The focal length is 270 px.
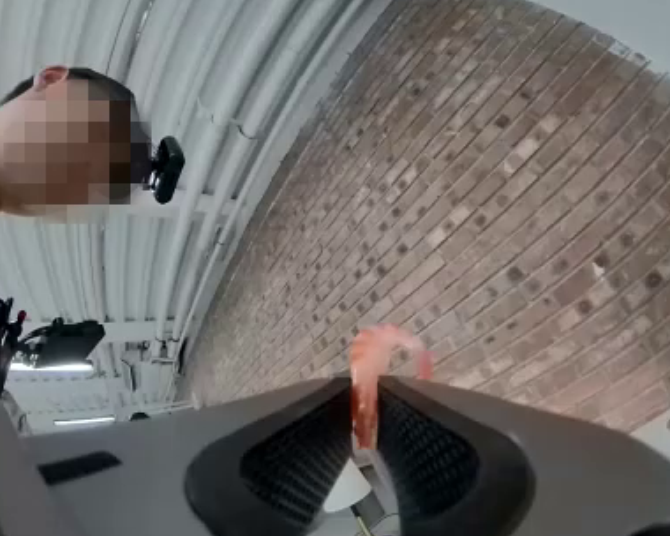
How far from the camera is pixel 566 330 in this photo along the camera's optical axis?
0.510 metres

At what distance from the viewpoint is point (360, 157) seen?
106.1 centimetres

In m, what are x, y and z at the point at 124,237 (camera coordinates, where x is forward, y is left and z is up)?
(1.909, 1.741, 0.229)

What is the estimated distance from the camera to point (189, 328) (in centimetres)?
263.1

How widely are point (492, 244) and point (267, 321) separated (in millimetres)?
1373

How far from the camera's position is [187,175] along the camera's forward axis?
167.0 centimetres

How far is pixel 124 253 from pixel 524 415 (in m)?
2.721

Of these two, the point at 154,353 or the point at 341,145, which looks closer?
the point at 341,145

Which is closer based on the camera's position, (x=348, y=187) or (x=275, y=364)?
(x=348, y=187)

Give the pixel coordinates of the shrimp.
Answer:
(378, 362)

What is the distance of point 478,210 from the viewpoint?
0.690 meters

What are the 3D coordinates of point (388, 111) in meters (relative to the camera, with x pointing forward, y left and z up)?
(0.944, -0.207, 0.622)

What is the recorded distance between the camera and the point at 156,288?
2483mm

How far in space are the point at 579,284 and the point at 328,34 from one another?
1.427m

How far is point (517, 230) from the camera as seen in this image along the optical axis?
1.994 feet

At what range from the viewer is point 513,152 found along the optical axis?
23.71 inches

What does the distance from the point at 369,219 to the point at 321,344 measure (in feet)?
2.039

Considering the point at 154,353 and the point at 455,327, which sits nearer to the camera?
the point at 455,327
